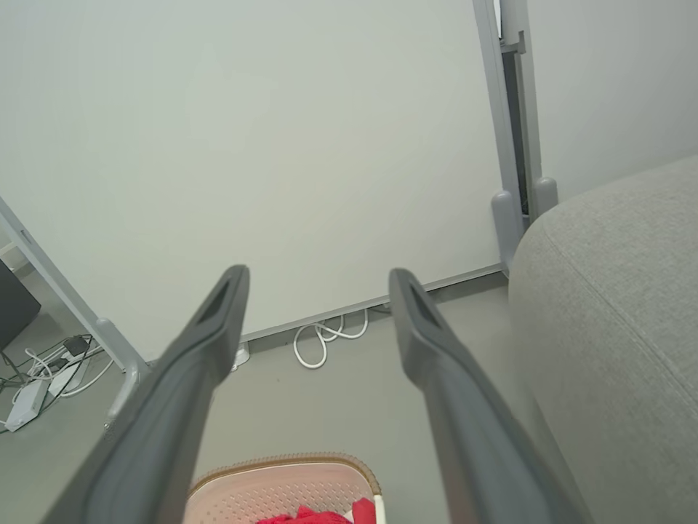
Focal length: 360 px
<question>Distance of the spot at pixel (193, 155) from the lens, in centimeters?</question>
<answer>The spot at pixel (193, 155) sits about 63.9 centimeters away.</answer>
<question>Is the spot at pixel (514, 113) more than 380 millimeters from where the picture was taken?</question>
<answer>Yes.</answer>
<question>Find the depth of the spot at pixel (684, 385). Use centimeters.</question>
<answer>I'd estimate 22.2 centimeters.</answer>
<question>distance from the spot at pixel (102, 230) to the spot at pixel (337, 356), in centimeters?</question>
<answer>58.0 centimeters</answer>
